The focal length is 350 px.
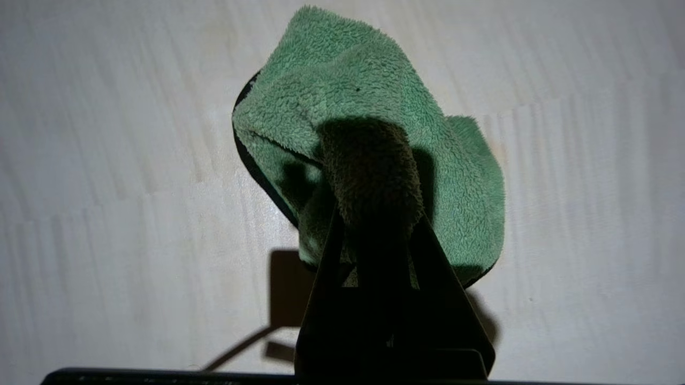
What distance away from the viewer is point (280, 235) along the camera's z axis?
0.726ft

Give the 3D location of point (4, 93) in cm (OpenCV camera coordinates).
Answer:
(-21.7, -6.7, 21.9)

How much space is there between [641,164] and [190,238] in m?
0.297

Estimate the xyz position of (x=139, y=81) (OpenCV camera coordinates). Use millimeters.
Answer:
(-131, -74, 220)

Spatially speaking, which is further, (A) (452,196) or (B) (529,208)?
(B) (529,208)

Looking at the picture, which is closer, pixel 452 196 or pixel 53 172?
pixel 452 196

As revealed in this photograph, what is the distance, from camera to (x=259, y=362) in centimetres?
22.1

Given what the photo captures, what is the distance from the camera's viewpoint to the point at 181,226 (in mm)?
220

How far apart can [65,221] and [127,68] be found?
10.6cm

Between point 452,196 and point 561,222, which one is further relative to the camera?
point 561,222

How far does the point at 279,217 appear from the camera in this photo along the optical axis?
22.1cm

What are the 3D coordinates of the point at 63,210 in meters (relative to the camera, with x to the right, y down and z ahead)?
(-0.180, 0.009, 0.219)

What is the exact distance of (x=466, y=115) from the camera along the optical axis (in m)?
0.223

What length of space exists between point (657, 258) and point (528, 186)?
0.321ft

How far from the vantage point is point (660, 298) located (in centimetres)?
22.5

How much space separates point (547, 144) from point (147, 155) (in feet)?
0.846

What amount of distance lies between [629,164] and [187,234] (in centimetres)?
29.0

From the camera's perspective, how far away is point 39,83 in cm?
21.9

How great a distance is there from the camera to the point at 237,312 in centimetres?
22.1

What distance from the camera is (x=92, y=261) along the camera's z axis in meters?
0.220

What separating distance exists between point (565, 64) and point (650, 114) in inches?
2.55
